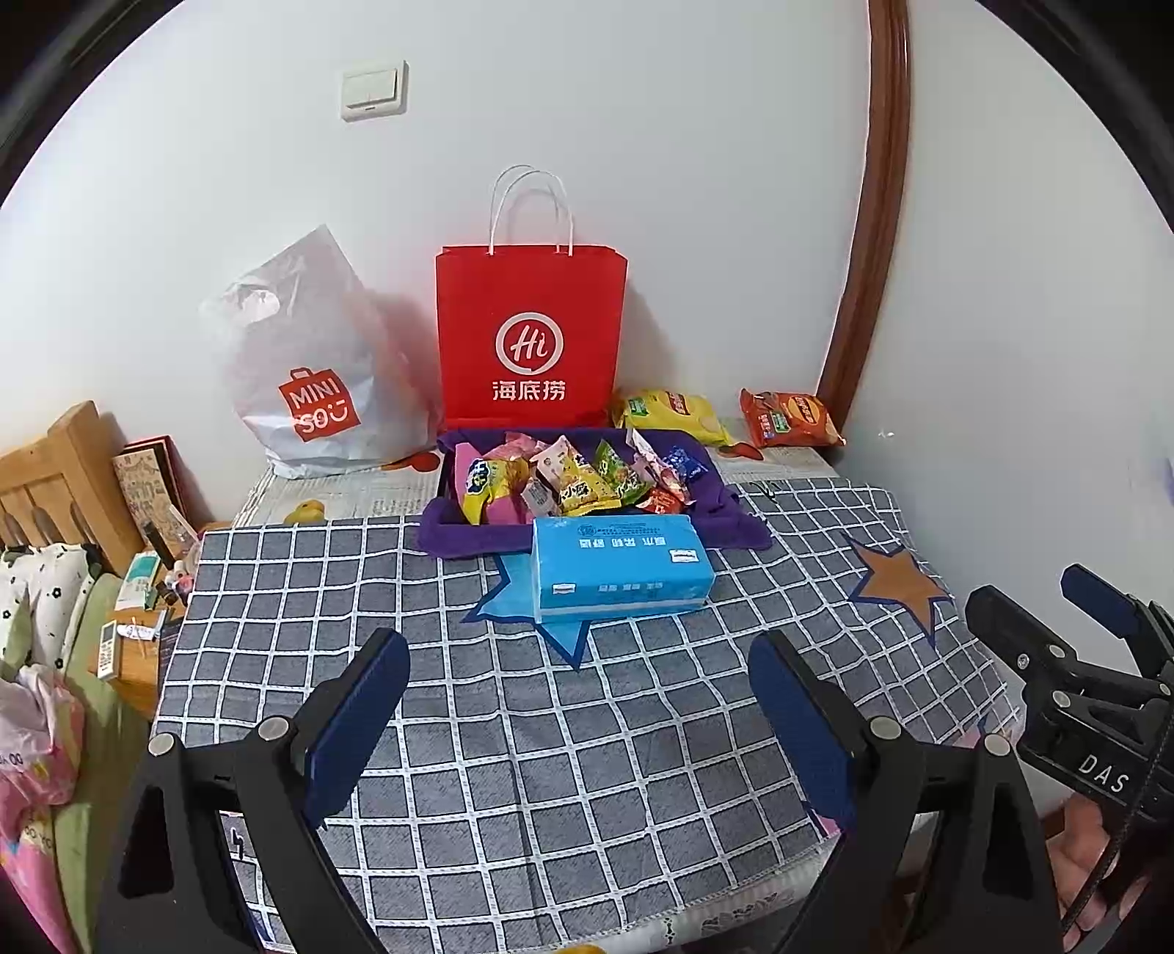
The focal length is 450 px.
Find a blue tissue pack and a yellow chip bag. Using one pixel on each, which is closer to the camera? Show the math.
Blue tissue pack: at (596, 568), depth ≈ 37.6 cm
Yellow chip bag: at (646, 409), depth ≈ 65.0 cm
Compare the depths: 37.6 < 65.0
Closer to the camera: blue tissue pack
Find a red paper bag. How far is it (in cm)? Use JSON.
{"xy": [527, 319], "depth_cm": 51.3}
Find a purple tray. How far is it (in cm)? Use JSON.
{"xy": [719, 521], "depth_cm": 46.9}
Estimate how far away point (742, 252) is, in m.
0.592
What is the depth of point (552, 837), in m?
0.246
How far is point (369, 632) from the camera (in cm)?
36.2
